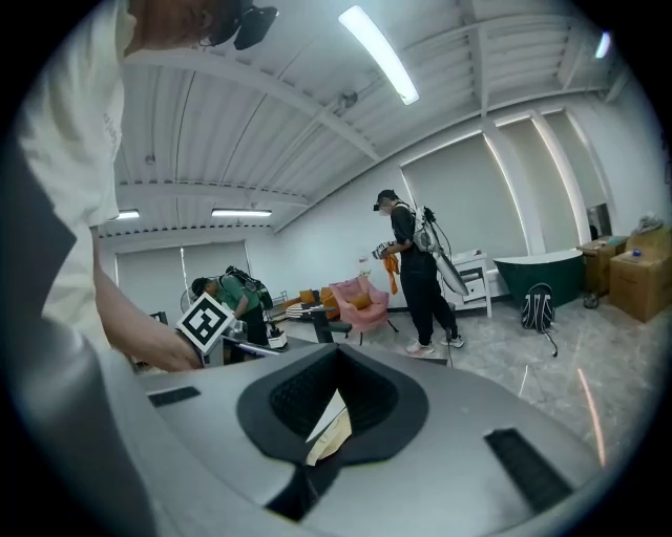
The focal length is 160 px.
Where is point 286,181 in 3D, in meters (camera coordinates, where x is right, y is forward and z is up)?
(-1.004, 2.842, 1.618)

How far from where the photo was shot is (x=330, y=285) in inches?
98.22

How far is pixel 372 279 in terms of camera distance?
3.12 metres

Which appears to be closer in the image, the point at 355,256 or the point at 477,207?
the point at 477,207

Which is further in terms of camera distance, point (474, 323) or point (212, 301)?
point (474, 323)

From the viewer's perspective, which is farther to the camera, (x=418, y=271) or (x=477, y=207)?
(x=477, y=207)

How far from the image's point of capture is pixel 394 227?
129.8cm

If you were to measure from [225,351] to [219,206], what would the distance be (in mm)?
3823

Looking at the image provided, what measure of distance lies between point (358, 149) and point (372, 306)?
2.63 m

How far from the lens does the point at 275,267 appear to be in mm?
4928

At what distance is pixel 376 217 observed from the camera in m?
2.95

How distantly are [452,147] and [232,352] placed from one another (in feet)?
11.11

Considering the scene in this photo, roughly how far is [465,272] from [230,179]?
385.5 cm

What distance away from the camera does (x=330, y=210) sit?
141.80 inches

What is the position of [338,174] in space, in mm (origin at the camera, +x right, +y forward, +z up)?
(40, 3053, 1870)

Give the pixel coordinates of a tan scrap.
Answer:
(334,436)

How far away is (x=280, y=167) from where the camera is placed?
2.37 meters

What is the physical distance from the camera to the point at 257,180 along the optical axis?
8.180 ft
